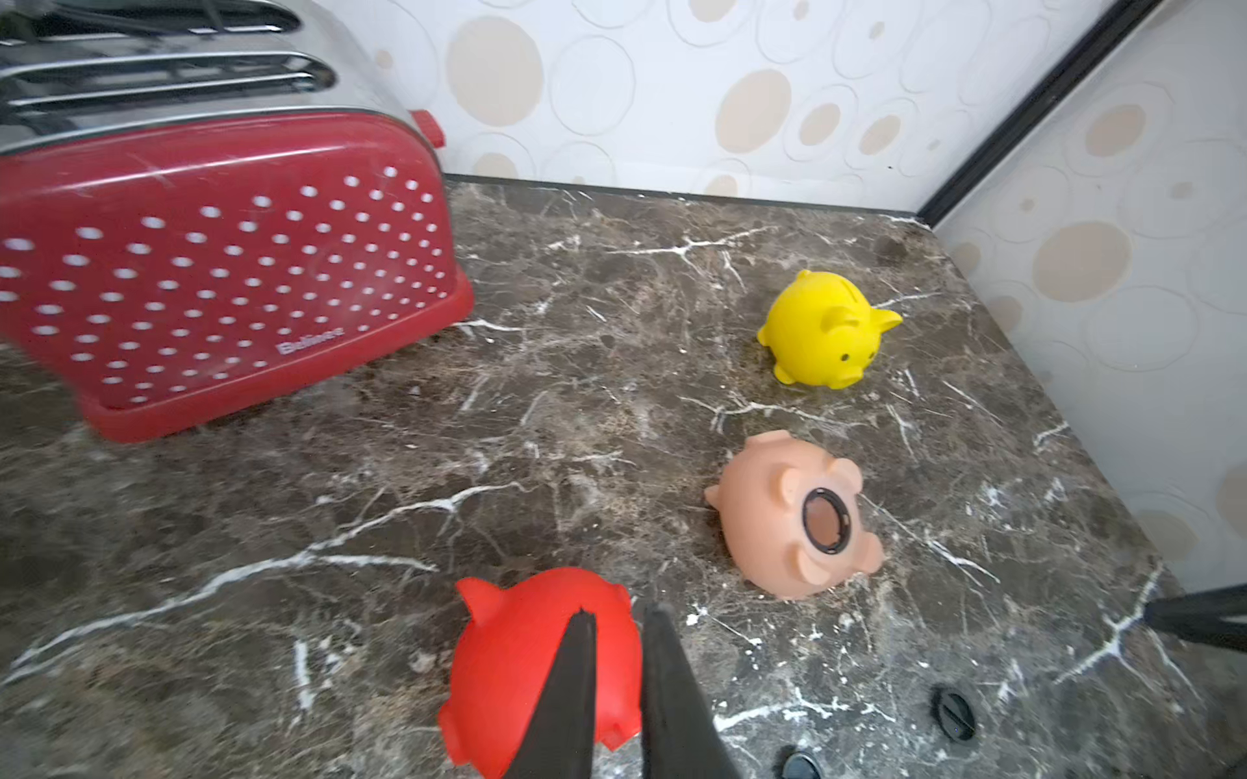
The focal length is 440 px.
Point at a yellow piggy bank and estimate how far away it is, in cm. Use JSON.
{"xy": [825, 328], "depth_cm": 42.7}
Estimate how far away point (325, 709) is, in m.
0.275
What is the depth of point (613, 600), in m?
0.271
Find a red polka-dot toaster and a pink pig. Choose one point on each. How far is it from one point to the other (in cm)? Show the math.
Red polka-dot toaster: at (227, 247), depth ≈ 25.0 cm
Pink pig: at (786, 491), depth ≈ 30.6 cm
Difference in the image plane ≈ 37.1 cm
Depth difference = 30.6 - 25.0 = 5.6 cm
Total distance = √(difference in the image plane² + depth difference²) = √(37.1² + 5.6²) = 37.5 cm
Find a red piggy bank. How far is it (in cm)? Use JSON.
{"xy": [513, 634], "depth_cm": 24.0}
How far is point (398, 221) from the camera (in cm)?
30.7
